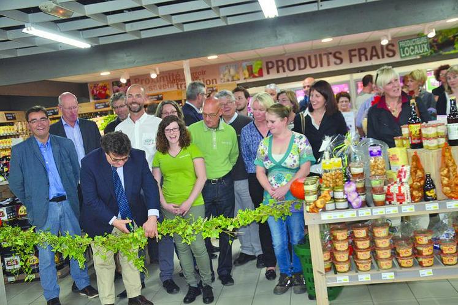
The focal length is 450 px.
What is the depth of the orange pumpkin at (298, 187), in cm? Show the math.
Edges: (298, 178), (299, 199)
Actual size ~ 16.4 cm
Apparent size = sqrt((299 - 298)**2 + (199 - 178)**2) = 21 px
Depth = focal length * actual size / apparent size = 450 * 16.4 / 21 = 351.4 cm
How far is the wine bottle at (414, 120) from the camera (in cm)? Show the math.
Edges: (413, 98), (416, 148)
Actual size ~ 36.7 cm
Apparent size = sqrt((416 - 413)**2 + (148 - 98)**2) = 50 px
Depth = focal length * actual size / apparent size = 450 * 36.7 / 50 = 330.3 cm
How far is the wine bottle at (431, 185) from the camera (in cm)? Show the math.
Edges: (428, 173), (430, 201)
Actual size ~ 19.0 cm
Apparent size = sqrt((430 - 428)**2 + (201 - 173)**2) = 28 px
Depth = focal length * actual size / apparent size = 450 * 19.0 / 28 = 305.4 cm
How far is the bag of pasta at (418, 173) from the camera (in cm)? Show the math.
Edges: (417, 152), (416, 202)
Actual size ~ 34.6 cm
Apparent size = sqrt((417 - 416)**2 + (202 - 152)**2) = 50 px
Depth = focal length * actual size / apparent size = 450 * 34.6 / 50 = 311.4 cm
